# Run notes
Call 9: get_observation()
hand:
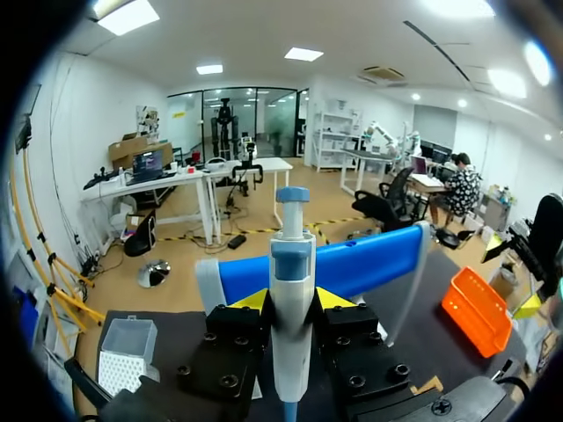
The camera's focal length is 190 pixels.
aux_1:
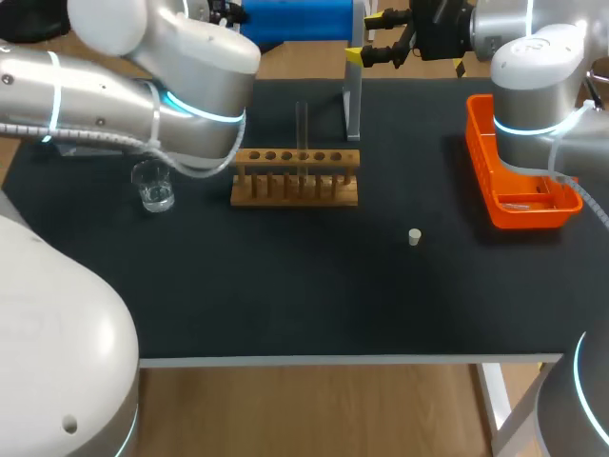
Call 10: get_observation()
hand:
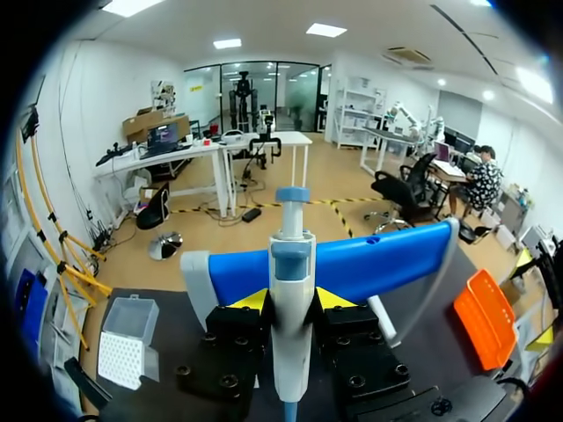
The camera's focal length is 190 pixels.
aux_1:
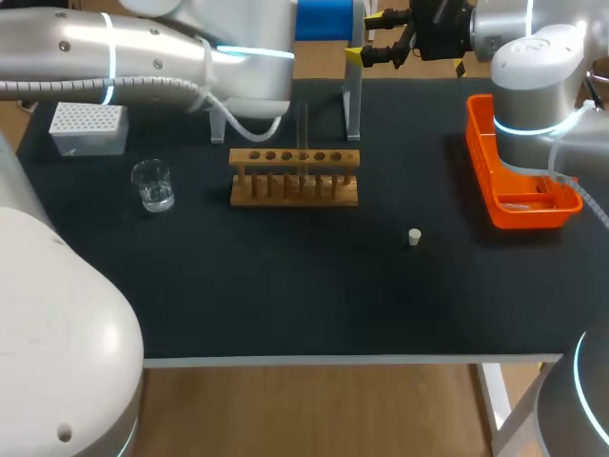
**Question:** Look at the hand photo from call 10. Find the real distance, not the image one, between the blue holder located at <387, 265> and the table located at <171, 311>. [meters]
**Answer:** 0.4 meters

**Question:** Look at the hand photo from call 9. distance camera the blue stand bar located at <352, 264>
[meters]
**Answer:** 0.2 meters

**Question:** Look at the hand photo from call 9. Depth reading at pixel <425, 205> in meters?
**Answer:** 2.0 meters

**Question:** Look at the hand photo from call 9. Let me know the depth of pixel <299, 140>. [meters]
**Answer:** 5.4 meters

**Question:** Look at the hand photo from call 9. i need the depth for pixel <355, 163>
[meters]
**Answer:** 4.7 meters

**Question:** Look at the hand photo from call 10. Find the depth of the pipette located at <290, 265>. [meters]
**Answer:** 0.1 meters

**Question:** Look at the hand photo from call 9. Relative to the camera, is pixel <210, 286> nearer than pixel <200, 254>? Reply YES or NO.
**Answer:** YES

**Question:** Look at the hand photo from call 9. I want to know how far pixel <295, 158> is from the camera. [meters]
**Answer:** 5.6 meters

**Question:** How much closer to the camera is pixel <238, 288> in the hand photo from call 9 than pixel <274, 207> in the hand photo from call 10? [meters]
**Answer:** 1.9 meters

